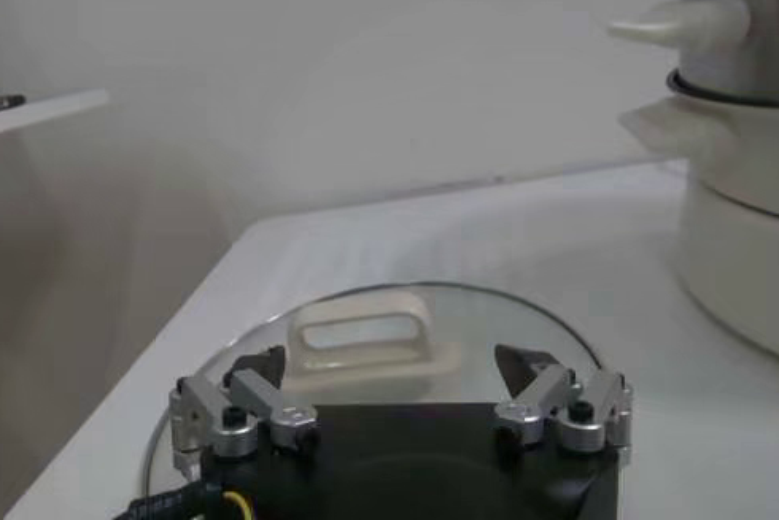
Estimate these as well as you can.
Relative to the camera, the handle located at column 364, row 352 sits at a depth of 322 mm.
The object referred to as the handle located at column 364, row 352 is roughly 85 mm long.
